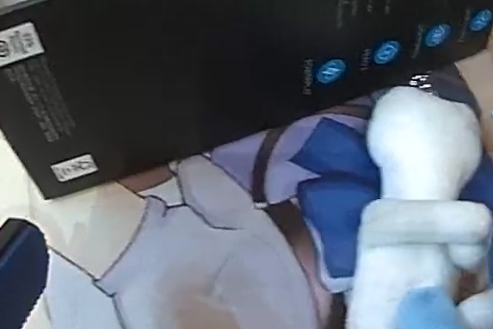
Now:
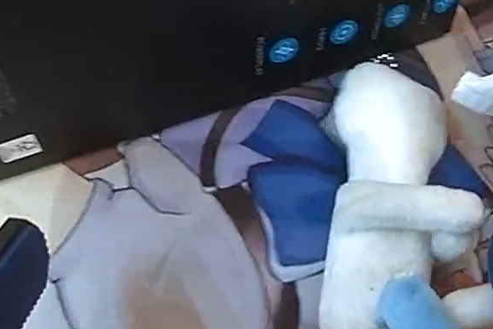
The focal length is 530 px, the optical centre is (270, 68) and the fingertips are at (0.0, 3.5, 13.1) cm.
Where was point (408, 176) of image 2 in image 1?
[435, 193]
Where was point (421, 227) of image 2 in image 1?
[438, 240]
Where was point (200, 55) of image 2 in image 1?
[252, 77]
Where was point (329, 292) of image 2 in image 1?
[354, 303]
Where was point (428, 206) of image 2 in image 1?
[446, 219]
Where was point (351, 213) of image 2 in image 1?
[372, 229]
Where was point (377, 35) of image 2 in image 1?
[417, 54]
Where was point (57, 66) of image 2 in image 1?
[115, 90]
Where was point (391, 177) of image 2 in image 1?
[415, 194]
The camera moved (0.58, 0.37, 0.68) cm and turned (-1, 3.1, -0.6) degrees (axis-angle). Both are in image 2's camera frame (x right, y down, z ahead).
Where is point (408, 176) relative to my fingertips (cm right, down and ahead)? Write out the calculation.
In image 1: (435, 193)
Lens distortion: too large to triangulate
Depth by eye: about 13.1 cm
Right of the camera: about 3.5 cm
Down from the camera: about 2.8 cm
From the fingertips = (right, down, depth) - fingertips = (3.5, 2.8, 13.1) - (0.0, 3.5, 13.1) = (3.5, -0.7, 0.0) cm
Would the fingertips close on that exact spot? maybe
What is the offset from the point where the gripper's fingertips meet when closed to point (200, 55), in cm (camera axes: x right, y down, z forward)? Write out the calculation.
In image 1: (252, 77)
Lens distortion: small
With the camera's turn undone = (252, 77) rotated by (1, -3.1, 0.6) degrees = (223, 67)
Disparity in x = 223 - 200 = 23 px
Pixels from centre = 223 - 270 = -47 px
Depth = (focal length * move right - pixels from centre * move ahead) / disparity = (530 * 0.58 - (-47) * 0.68) / 23 = (307.4 - (-31.96)) / 23 = 339.36 / 23 = 14.8 cm
Right of the camera = (x - centre x) * depth / focal length = (200 - 270) * 14.8 / 530 = -2.0 cm
Down from the camera = (y - centre y) * depth / focal length = (55 - 68) * 14.8 / 530 = -0.4 cm
From the fingertips = (right, down, depth) - fingertips = (-2.0, -0.4, 14.8) - (0.0, 3.5, 13.1) = (-2.0, -3.9, 1.7) cm
Would the fingertips close on that exact spot? no
